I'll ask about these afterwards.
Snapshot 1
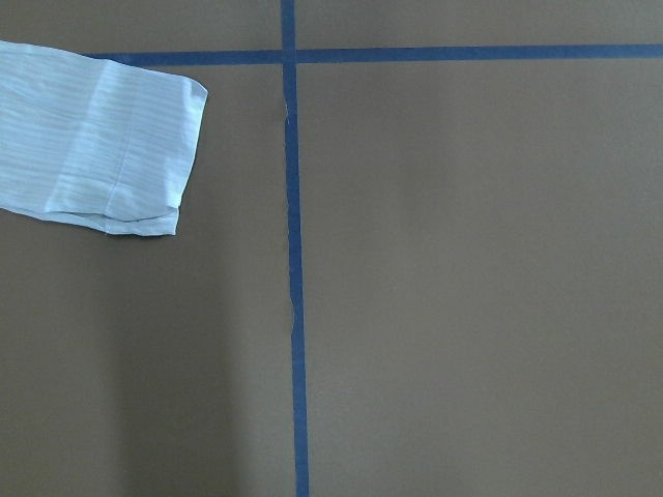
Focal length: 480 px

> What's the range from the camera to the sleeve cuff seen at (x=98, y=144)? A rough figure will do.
About 35 centimetres from the camera.
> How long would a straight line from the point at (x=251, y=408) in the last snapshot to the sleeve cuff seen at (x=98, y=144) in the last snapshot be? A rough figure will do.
Around 22 centimetres, point to point.
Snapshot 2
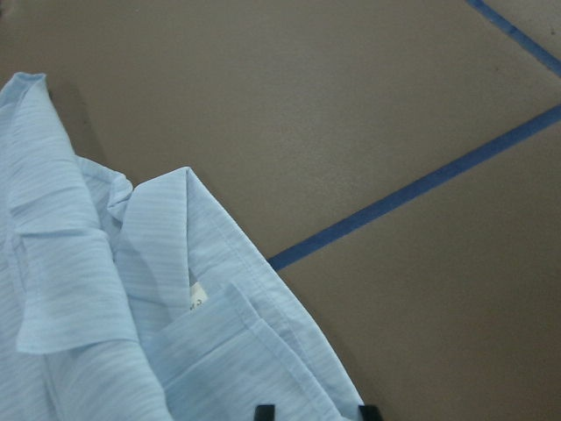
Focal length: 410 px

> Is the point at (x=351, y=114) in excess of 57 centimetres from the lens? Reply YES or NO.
NO
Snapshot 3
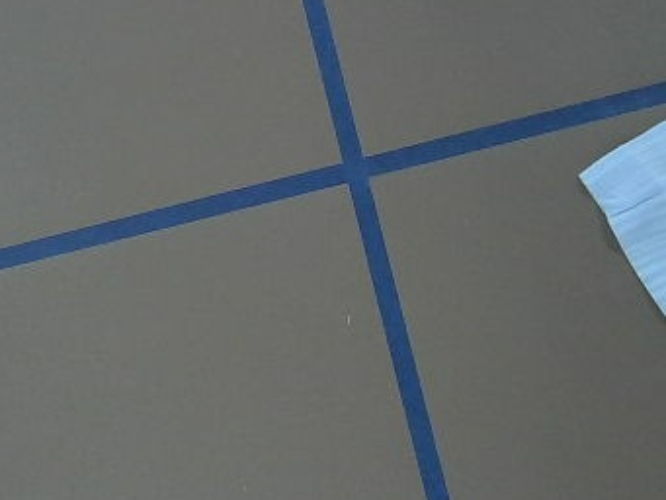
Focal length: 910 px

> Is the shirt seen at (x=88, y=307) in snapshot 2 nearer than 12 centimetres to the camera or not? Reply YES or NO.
NO
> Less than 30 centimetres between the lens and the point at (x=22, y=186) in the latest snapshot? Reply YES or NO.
NO
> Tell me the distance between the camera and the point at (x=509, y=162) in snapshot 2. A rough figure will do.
Maybe 26 centimetres.
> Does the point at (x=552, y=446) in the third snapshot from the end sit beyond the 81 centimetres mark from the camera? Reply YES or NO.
NO
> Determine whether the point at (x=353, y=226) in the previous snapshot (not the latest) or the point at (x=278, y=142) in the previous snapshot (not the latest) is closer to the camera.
The point at (x=353, y=226) in the previous snapshot (not the latest) is nearer the lens.
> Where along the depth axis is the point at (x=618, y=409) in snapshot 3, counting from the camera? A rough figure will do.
42 centimetres from the camera.
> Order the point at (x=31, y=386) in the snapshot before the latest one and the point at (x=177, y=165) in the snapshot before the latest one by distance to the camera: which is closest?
It's the point at (x=31, y=386) in the snapshot before the latest one.
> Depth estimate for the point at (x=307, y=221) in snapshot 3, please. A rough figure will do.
About 43 centimetres from the camera.
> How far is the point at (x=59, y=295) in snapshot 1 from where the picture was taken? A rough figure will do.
35 centimetres.
